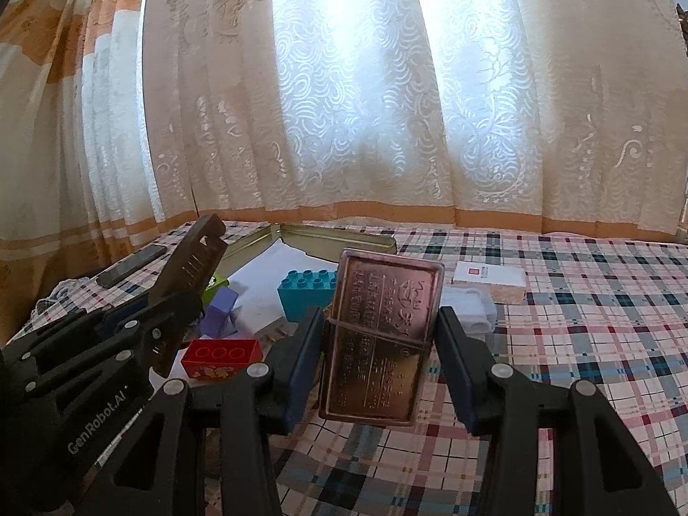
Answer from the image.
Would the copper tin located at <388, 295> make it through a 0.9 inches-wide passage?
No
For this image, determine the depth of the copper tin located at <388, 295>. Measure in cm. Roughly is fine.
Approx. 11 centimetres
